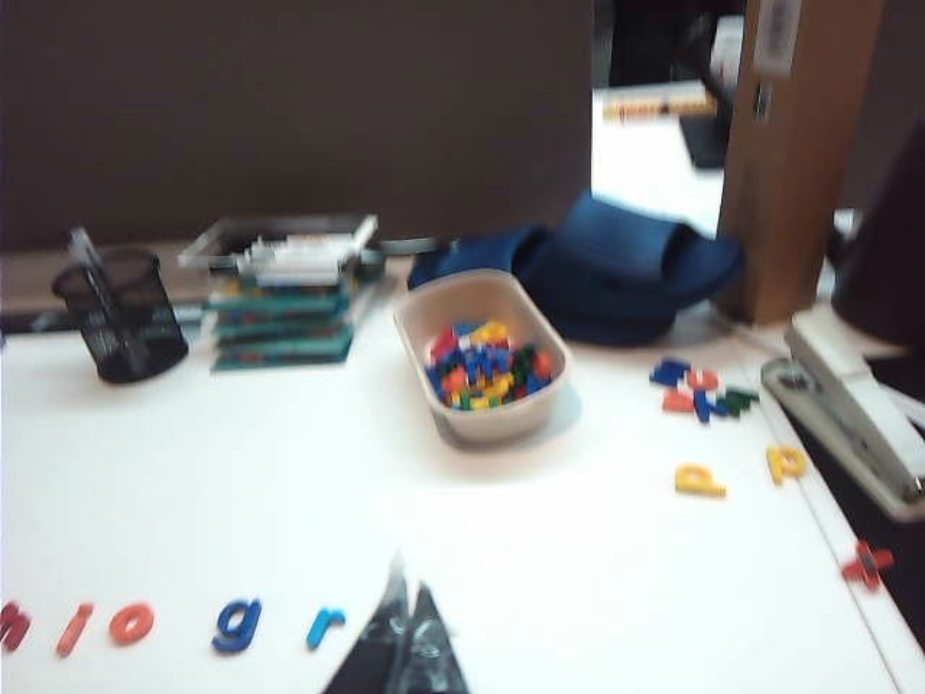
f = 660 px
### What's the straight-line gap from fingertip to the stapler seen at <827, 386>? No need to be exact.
Around 17 in

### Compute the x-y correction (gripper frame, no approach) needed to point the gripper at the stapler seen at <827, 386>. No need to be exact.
Right 10 in and down 7 in

